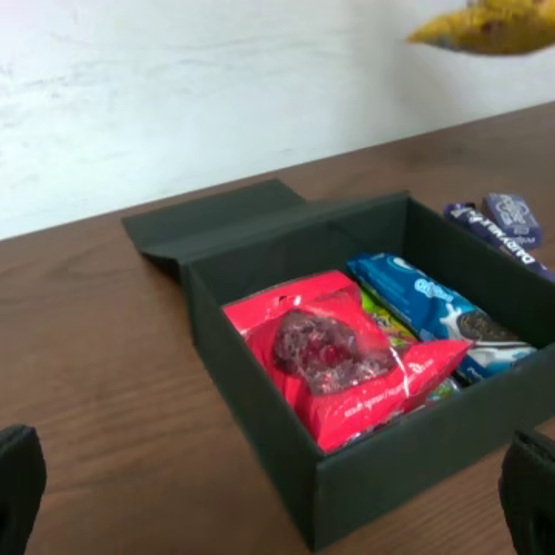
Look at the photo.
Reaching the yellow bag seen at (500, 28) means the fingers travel 188 mm to the right, 77 mm up and 383 mm forward.
